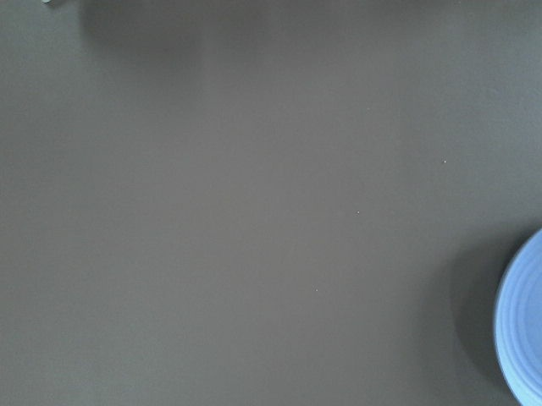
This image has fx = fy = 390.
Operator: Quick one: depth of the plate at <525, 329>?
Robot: 14.8in
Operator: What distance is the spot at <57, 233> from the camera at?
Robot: 15.0in
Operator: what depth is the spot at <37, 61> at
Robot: 15.0in
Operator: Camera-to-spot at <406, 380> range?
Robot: 15.0in
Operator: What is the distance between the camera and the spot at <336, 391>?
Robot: 14.9in
